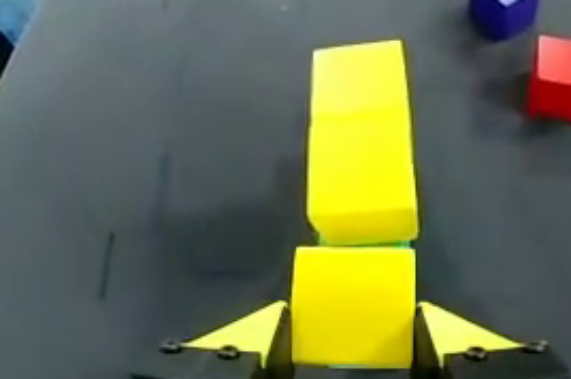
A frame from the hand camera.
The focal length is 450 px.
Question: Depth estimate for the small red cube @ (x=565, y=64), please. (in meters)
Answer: roughly 0.207m

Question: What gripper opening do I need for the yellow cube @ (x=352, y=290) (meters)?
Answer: roughly 0.031m

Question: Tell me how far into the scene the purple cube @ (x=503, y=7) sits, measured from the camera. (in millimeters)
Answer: roughly 234mm

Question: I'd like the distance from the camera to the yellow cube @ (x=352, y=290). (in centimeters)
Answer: roughly 10.8cm

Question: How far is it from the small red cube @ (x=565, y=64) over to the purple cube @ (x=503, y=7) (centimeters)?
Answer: roughly 5.1cm

